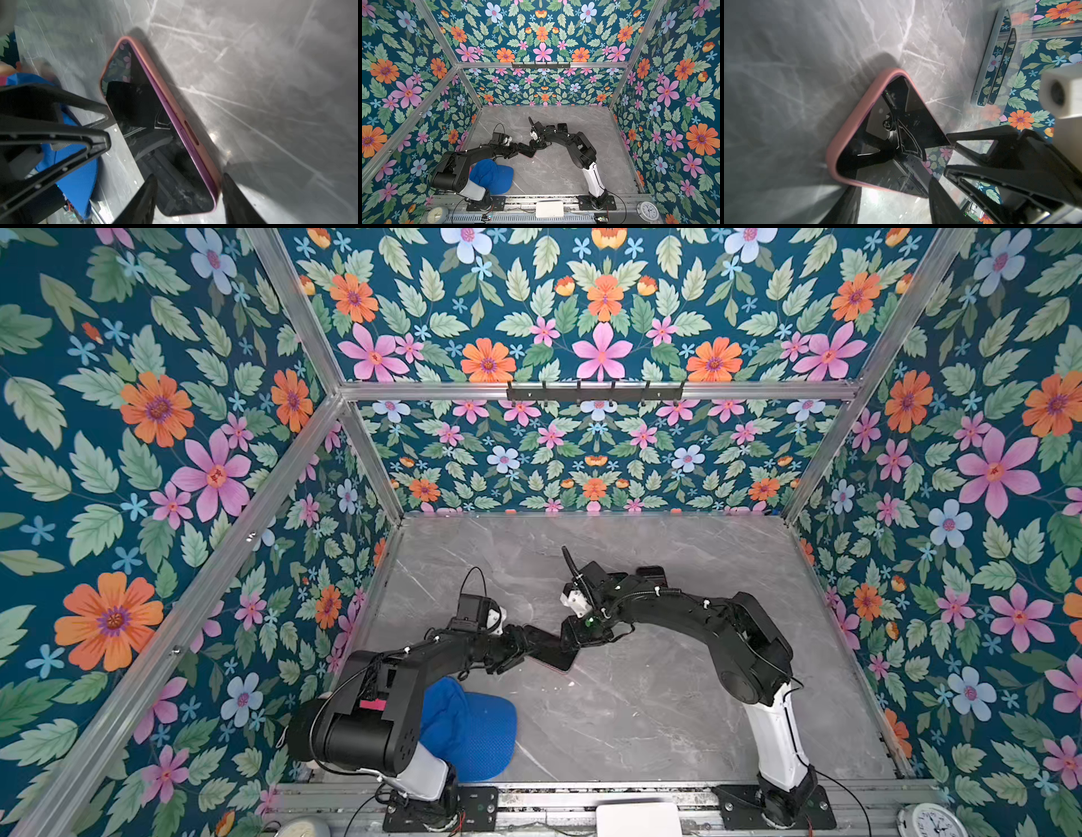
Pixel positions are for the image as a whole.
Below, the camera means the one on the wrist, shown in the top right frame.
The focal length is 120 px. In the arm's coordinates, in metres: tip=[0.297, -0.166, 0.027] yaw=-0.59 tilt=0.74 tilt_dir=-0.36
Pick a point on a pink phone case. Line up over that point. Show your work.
Pink phone case: pixel (855, 116)
Going straight down, the gripper lands at: (888, 179)
Error right in the image ≈ -0.020 m
Error up in the image ≈ 0.054 m
Image right, in the arm's axes = (cos(yaw), sin(yaw)) = (cos(-0.59), sin(-0.59)) = (0.831, -0.556)
Image up, in the arm's axes = (-sin(yaw), cos(yaw)) = (0.556, 0.831)
Move = error right × image right + error up × image up = -0.020 × (0.831, -0.556) + 0.054 × (0.556, 0.831) = (0.013, 0.056) m
New position = tip + move = (0.297, -0.166) + (0.013, 0.056) = (0.310, -0.110) m
Length of the move = √(0.013² + 0.056²) = 0.057 m
Lined up already (within 0.02 m)? 0.057 ≥ 0.02, so no
